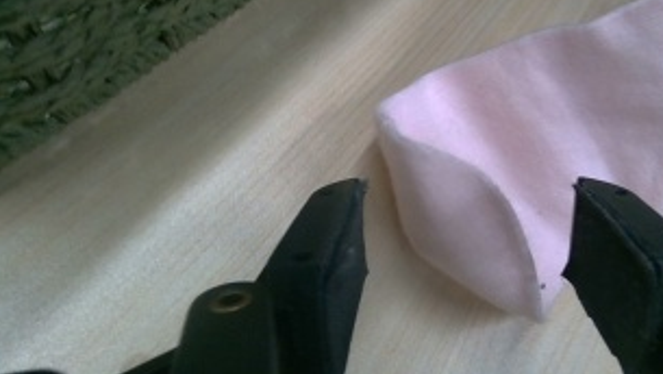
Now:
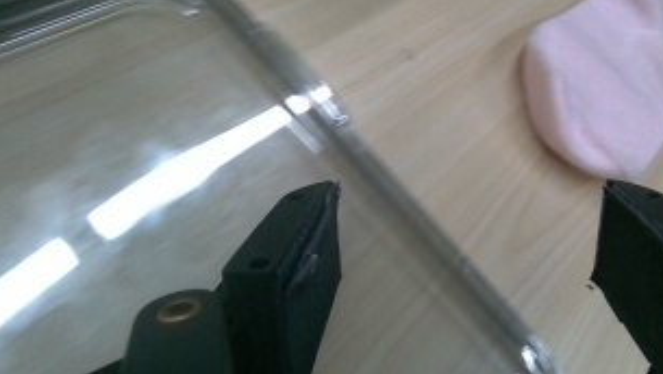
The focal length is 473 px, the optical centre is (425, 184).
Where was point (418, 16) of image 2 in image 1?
[163, 270]
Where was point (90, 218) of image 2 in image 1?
out of view
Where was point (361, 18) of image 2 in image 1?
[26, 333]
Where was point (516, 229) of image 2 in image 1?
out of view
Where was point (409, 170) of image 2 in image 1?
out of view
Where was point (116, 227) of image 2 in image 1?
out of view
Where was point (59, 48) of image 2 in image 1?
out of view
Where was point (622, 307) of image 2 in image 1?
on the gripper
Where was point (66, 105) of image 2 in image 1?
out of view
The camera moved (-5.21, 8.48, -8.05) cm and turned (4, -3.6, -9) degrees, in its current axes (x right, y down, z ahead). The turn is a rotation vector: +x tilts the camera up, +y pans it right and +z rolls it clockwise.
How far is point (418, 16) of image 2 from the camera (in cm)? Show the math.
In image 1: (163, 270)
Lens distortion: small
With the camera's turn undone = (163, 270) rotated by (-4, 3.6, 9) degrees = (185, 262)
Parallax in y = 262 - 16 = 246 px
Pixels from centre = 262 - 184 = 78 px
Depth = (focal length * move down - pixels from centre * move ahead) / parallax = (473 * 8.48 - 78 * (-8.05)) / 246 = (4011.04 - (-627.9)) / 246 = 4638.94 / 246 = 18.9 cm
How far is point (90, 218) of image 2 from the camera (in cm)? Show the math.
In image 1: out of view, so can't triangulate
Depth: about 11.4 cm
